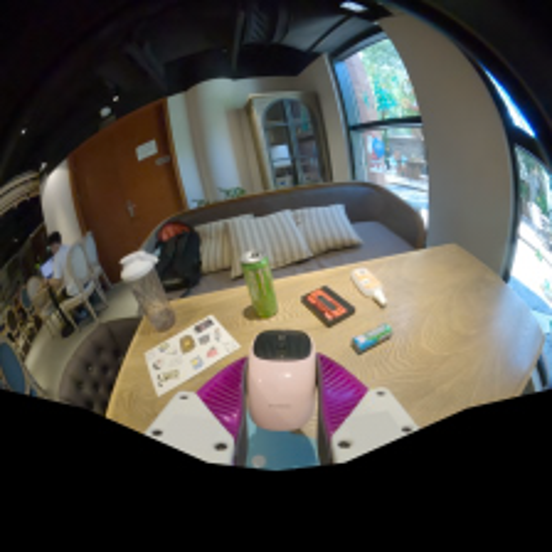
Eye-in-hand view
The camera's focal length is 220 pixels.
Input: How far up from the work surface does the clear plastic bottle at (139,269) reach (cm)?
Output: 20.7
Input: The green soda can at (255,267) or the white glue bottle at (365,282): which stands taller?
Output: green soda can
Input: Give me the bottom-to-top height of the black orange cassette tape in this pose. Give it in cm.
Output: 1.8
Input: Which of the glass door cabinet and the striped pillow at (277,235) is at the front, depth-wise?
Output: striped pillow
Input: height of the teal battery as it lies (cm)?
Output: 2.3
